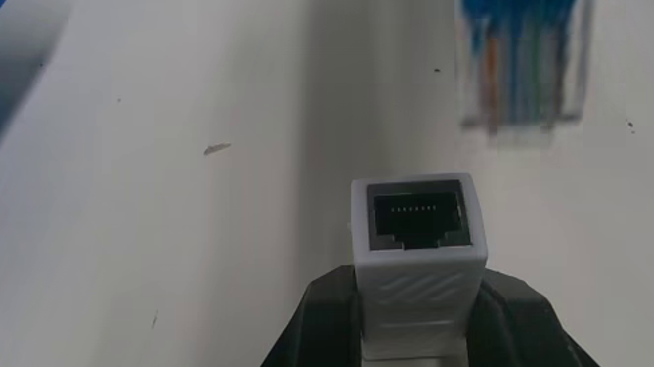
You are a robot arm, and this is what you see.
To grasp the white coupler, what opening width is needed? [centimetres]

2.0 cm

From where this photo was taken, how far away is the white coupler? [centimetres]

7.9 cm

